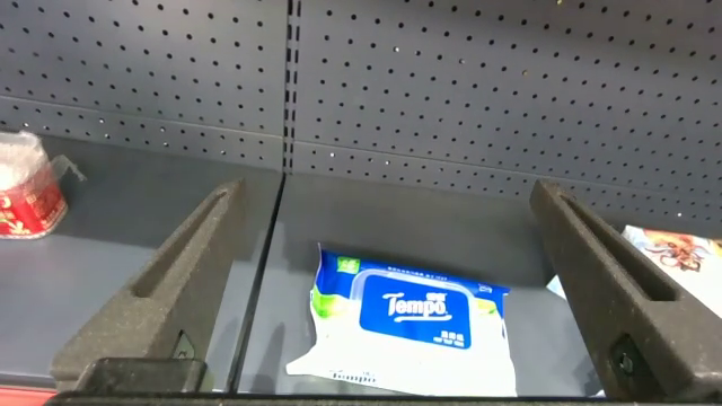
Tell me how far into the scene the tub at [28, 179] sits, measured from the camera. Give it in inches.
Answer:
Approximately 13.0 inches.
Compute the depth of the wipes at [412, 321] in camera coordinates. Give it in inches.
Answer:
Approximately 12.3 inches.
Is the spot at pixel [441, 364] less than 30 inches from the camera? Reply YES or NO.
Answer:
YES.
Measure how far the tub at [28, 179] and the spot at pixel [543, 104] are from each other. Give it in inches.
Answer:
Approximately 21.3 inches.
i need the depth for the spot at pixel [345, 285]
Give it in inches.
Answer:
Approximately 13.2 inches.
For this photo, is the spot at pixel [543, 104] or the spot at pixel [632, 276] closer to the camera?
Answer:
The spot at pixel [632, 276].
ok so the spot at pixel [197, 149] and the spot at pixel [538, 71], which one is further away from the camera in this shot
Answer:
The spot at pixel [197, 149].
